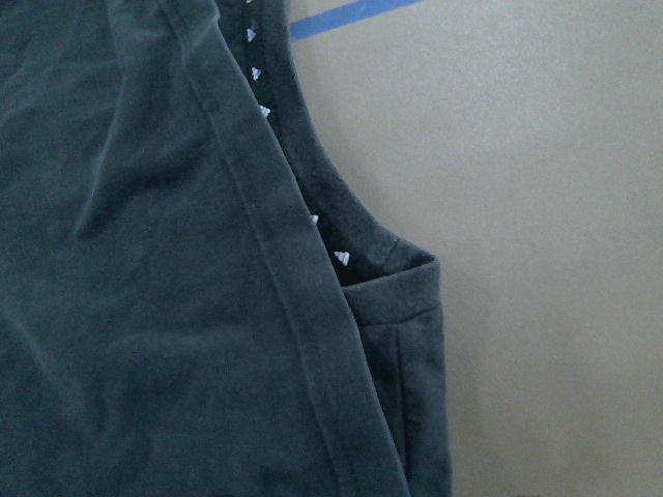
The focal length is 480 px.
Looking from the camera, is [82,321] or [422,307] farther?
[82,321]

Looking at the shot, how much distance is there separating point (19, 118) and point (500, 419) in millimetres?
247

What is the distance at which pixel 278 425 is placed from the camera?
15.7cm

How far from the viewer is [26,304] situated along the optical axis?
0.200m

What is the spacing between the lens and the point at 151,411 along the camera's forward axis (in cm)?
17.3

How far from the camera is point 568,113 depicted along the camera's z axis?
18.1cm

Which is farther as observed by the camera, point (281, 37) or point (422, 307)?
point (281, 37)

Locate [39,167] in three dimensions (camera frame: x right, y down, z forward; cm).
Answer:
(-13.3, -3.6, 21.8)

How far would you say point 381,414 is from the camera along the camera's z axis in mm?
150

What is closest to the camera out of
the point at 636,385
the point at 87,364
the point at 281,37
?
the point at 636,385

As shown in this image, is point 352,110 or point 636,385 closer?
point 636,385

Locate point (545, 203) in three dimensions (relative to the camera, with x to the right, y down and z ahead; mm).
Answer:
(78, -16, 175)

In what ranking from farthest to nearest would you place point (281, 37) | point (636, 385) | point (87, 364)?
1. point (281, 37)
2. point (87, 364)
3. point (636, 385)

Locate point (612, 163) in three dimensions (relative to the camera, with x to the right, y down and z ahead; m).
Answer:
(0.102, -0.030, 0.173)

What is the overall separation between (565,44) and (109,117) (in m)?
0.193

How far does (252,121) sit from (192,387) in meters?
0.101

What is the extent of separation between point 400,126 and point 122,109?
0.377ft

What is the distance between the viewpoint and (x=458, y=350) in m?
0.169

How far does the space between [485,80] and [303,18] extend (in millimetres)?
87

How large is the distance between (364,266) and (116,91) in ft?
0.452

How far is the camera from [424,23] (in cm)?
20.3

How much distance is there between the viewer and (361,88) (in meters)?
0.202

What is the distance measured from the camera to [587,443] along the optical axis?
155 mm
